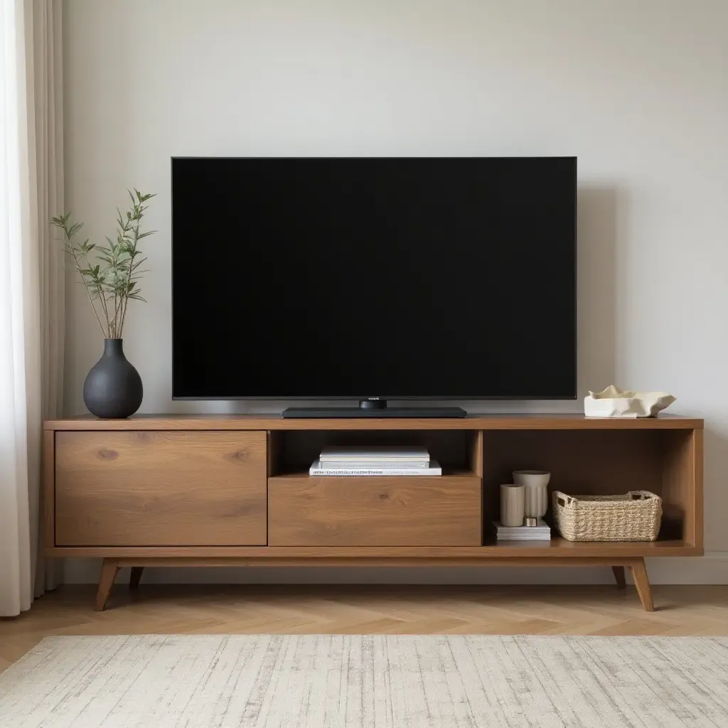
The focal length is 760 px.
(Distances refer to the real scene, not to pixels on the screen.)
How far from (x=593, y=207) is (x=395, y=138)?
0.80 metres

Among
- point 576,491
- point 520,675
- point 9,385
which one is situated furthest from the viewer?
point 576,491

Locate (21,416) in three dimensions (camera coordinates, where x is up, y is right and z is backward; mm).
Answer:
(-172, -1114, -2469)

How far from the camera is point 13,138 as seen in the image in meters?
2.45

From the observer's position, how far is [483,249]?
2678 mm

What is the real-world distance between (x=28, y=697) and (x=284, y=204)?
1.69 m

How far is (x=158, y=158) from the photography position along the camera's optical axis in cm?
289

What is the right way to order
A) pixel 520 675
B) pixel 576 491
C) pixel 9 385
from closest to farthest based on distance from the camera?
1. pixel 520 675
2. pixel 9 385
3. pixel 576 491

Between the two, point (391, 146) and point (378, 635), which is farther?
point (391, 146)

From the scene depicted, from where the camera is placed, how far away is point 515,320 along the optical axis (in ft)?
8.81

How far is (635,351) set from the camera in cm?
287

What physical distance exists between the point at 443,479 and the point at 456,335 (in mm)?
523

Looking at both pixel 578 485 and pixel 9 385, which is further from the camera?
pixel 578 485

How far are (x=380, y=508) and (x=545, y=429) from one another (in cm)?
64

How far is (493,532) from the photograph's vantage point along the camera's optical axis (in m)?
2.67

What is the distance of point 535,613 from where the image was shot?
2502 millimetres

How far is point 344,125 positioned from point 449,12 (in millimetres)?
588

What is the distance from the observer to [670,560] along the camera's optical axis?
289cm

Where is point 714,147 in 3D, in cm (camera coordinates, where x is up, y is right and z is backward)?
(82, 132, -287)

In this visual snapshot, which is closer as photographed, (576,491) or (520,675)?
(520,675)

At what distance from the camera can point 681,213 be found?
2865mm

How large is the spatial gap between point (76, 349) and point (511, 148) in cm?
182

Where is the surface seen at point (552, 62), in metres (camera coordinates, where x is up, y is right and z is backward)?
(1.14, 0.71, -2.88)
